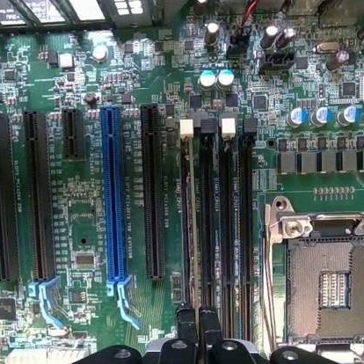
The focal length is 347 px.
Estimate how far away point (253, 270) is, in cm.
18.5
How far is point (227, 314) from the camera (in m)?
0.187
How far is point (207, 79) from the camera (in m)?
0.173
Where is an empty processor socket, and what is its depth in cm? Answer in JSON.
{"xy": [337, 285], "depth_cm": 18.4}
